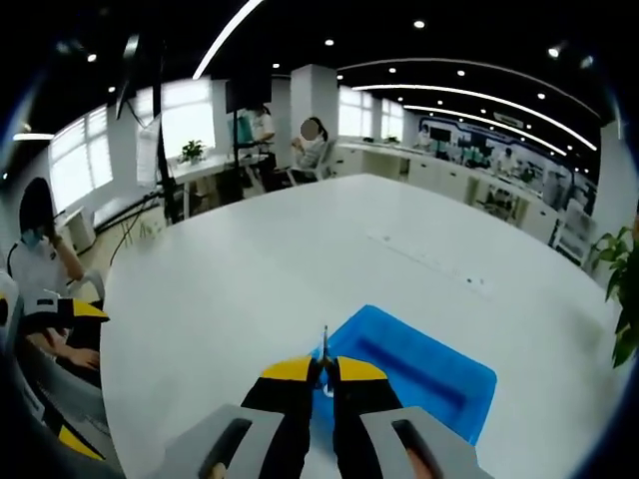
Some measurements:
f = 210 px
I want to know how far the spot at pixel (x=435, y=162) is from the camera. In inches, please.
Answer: I'd estimate 79.3 inches.
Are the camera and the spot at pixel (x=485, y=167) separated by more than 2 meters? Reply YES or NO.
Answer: YES
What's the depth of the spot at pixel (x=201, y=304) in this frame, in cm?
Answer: Approximately 27.0 centimeters.
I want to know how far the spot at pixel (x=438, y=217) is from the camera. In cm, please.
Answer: Approximately 56.1 centimeters.
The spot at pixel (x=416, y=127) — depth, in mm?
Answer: Somewhere near 5406 millimeters.
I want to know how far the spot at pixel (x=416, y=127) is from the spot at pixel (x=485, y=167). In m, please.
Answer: They're about 2.934 meters apart.
